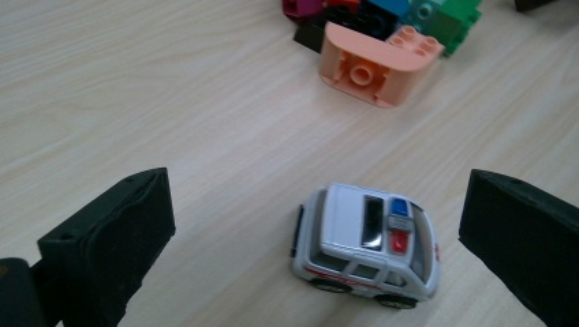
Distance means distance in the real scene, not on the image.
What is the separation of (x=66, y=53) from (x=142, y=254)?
7.91 inches

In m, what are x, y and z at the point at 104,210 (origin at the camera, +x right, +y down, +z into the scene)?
(-0.040, 0.010, 0.064)

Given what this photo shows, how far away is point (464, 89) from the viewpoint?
0.676ft

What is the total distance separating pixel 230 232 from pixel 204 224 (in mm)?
14

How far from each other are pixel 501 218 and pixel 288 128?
0.414 ft

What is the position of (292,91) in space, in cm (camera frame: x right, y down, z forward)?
(0.2, -4.8, 19.7)

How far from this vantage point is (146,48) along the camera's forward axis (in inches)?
8.24

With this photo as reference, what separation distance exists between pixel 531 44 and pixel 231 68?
240 millimetres

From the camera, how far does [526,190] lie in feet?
0.235

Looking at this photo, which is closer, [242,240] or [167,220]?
[167,220]

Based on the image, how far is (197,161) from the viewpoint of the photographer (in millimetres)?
168

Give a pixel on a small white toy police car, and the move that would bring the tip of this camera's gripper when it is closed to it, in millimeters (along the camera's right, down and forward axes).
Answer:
(368,245), offset (19, 23, -5)

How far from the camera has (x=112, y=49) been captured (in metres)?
0.207

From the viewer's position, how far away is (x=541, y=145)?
18.4cm

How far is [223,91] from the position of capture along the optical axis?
0.194 meters

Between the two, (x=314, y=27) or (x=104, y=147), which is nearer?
(x=104, y=147)

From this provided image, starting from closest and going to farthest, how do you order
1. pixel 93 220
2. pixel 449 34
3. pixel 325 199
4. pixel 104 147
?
1. pixel 93 220
2. pixel 325 199
3. pixel 104 147
4. pixel 449 34

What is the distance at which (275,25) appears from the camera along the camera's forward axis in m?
0.231
